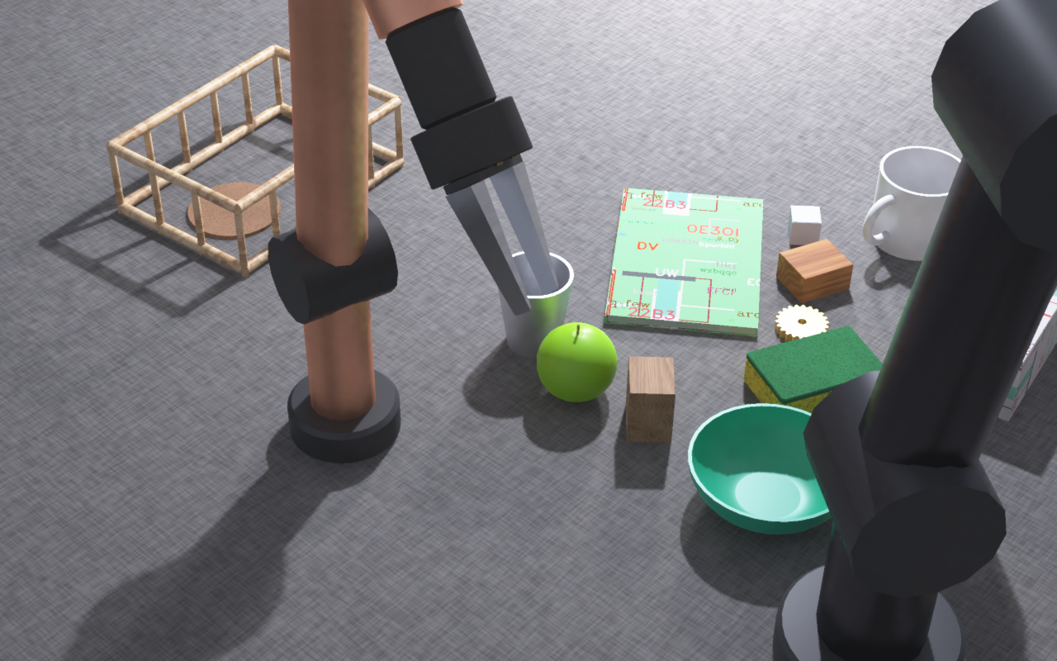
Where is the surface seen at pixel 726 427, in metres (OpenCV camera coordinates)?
(0.169, 0.083, 1.453)

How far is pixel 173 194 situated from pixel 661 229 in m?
0.51

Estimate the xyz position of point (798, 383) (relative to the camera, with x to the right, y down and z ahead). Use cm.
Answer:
(23.7, 4.7, 149.3)

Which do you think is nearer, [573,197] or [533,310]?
[533,310]

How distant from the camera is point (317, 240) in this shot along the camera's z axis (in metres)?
1.32

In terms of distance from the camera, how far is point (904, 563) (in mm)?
1146

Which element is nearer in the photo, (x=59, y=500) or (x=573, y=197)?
(x=59, y=500)

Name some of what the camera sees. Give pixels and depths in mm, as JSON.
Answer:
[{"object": "mug", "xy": [906, 211], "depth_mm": 1654}, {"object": "sponge", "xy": [808, 368], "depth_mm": 1510}]

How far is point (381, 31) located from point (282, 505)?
0.51 meters

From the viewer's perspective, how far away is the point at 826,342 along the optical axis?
153.7 centimetres

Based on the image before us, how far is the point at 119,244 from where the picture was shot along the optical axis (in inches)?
66.70

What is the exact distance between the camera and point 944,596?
1.35 m

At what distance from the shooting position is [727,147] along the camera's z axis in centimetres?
183.8

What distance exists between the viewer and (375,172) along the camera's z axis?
69.80 inches

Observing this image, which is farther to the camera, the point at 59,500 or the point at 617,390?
the point at 617,390

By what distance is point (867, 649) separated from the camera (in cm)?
123.6

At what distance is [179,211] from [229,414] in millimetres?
318

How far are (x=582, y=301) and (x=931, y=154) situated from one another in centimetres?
38.9
